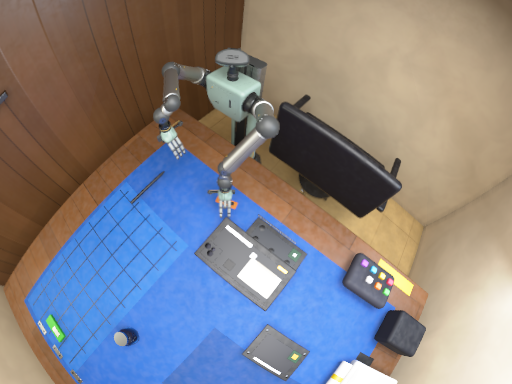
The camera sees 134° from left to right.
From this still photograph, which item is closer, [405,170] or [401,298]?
[401,298]

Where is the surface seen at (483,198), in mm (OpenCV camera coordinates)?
(2231, 64, 1305)

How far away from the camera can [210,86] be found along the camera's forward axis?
1.193 m

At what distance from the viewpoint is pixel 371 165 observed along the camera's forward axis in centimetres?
118.8

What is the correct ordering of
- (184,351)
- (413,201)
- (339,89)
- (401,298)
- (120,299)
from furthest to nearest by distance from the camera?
(413,201), (339,89), (401,298), (120,299), (184,351)

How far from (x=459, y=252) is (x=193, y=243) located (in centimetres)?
223.8

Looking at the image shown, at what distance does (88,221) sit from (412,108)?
264.3 cm

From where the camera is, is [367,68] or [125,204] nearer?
[125,204]

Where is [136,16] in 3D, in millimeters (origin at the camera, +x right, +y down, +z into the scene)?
(-833, -1224, 1011)

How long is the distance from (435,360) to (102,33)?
3173mm

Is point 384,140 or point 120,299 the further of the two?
point 384,140

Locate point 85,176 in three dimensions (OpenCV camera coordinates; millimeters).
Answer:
(-1520, -138, 1533)

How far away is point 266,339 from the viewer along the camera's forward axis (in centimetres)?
95.5

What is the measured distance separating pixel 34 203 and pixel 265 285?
1.893 metres

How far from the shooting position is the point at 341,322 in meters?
1.034

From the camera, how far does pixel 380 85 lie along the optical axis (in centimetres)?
154.0

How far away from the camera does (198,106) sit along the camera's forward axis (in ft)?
7.708

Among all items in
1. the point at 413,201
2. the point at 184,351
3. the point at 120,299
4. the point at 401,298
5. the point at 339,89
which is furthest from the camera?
the point at 413,201

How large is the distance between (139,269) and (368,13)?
2.368 meters

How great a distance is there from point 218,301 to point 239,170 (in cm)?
80.9

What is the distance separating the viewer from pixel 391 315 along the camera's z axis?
99.0 centimetres

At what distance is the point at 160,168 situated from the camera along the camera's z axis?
134.6cm

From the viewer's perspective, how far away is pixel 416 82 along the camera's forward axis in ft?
4.206
